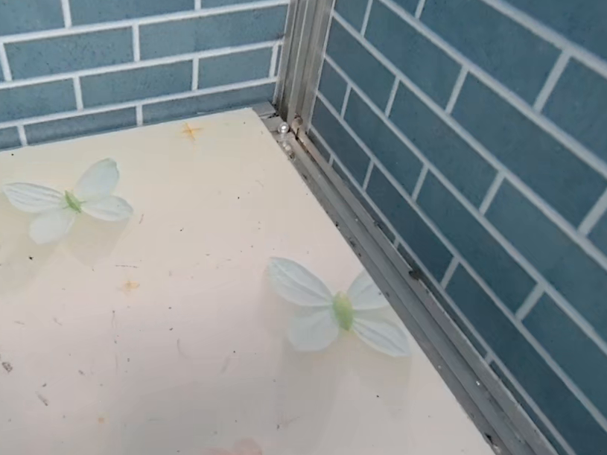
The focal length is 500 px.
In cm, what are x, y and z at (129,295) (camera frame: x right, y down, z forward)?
(-13.0, 4.8, 35.5)

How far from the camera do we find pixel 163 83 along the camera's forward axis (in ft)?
1.676

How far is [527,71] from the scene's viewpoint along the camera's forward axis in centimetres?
36.1

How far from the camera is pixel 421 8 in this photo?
0.428 metres

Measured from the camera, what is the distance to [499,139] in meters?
0.391

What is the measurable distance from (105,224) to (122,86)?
0.164m

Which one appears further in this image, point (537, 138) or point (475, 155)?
point (475, 155)

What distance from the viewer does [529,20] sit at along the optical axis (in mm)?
354

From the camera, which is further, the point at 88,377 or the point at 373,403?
the point at 373,403

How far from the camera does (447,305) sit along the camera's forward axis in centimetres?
47.2

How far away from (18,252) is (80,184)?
0.285 feet

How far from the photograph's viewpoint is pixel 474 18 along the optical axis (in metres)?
0.388

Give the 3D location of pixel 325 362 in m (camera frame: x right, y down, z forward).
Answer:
(0.011, 0.087, 0.356)

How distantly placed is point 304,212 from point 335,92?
15.6cm

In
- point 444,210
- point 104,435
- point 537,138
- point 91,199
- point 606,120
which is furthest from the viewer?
point 444,210

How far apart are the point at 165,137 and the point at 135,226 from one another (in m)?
0.118

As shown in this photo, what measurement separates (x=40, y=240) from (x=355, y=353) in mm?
254

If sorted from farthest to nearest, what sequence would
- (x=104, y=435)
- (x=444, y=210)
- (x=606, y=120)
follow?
(x=444, y=210) > (x=606, y=120) > (x=104, y=435)

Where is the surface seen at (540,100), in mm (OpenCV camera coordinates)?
(138, -72, 358)

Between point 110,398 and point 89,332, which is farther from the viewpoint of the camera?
point 89,332

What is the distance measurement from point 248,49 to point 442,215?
254 millimetres

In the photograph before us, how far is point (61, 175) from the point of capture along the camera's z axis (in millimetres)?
423

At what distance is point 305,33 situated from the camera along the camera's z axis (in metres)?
0.538
